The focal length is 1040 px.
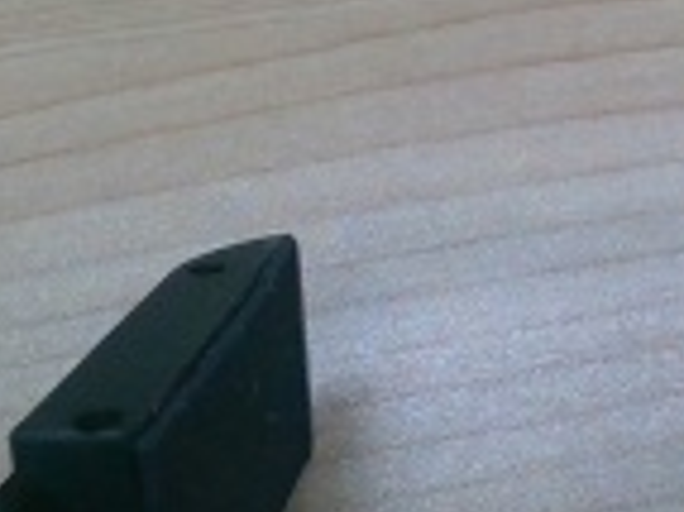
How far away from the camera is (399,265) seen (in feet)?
0.400

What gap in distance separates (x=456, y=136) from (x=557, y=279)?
2.3 cm

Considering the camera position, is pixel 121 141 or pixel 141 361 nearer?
pixel 141 361

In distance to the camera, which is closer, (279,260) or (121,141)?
(279,260)

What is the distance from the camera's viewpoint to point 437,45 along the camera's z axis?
5.35 inches

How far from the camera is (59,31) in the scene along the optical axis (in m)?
0.146

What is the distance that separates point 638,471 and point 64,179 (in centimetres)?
7.7

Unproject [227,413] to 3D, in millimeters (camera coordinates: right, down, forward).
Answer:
(-8, 12, 79)

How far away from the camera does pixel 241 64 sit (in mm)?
139

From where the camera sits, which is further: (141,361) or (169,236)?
(169,236)

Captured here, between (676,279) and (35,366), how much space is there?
0.072 meters

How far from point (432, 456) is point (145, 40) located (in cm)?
6.9

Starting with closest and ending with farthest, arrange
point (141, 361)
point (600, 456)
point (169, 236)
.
point (141, 361) < point (600, 456) < point (169, 236)

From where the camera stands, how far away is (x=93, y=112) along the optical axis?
139 millimetres

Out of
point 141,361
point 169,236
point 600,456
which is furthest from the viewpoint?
point 169,236

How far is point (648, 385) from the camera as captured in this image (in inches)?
4.33

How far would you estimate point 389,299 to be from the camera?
120 millimetres

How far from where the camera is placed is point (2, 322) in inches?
4.99

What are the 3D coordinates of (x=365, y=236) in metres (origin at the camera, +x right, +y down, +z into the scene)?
(0.003, -0.002, 0.124)

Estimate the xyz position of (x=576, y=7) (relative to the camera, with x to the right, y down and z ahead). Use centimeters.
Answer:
(3.1, -3.3, 13.5)

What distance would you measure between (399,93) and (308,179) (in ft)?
0.054

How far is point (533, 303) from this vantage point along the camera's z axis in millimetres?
117

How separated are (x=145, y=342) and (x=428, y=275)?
0.048 metres
